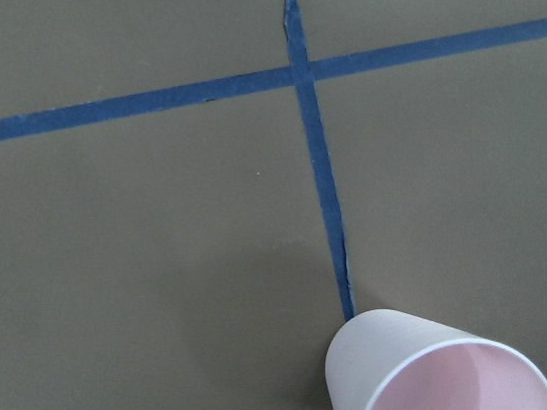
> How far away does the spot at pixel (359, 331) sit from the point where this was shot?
8.6 inches
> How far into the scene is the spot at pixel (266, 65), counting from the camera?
9.2 inches
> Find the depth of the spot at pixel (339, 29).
9.3 inches
